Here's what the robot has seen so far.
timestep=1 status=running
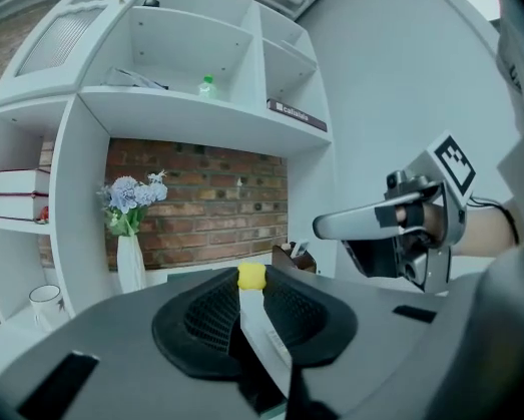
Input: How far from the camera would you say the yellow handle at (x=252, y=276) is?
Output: 10.6 cm
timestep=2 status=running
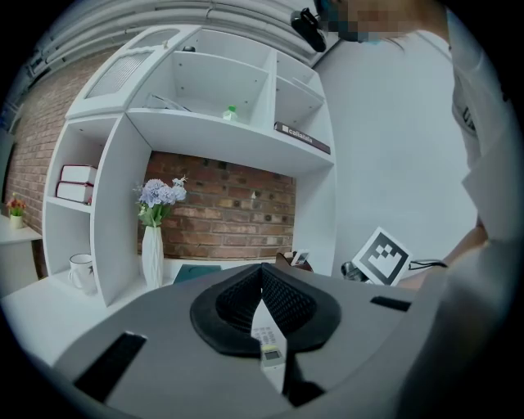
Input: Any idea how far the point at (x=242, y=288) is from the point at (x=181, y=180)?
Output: 35.5 cm
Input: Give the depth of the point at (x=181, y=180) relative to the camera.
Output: 32.4 cm
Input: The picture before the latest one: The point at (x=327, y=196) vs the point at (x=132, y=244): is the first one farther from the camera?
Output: yes
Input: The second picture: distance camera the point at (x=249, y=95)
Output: 45.9 cm
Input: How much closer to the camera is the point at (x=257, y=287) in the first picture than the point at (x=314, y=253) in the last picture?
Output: 36.8 cm
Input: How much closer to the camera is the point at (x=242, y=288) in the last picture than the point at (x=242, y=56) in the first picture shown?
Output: 28.4 cm
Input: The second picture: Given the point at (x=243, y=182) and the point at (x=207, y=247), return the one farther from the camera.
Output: the point at (x=243, y=182)
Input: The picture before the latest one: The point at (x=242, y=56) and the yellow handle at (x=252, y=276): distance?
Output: 62.7 cm
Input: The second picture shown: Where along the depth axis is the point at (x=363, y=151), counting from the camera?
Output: 32.9 cm
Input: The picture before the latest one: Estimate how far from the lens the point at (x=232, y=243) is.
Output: 62.6 cm
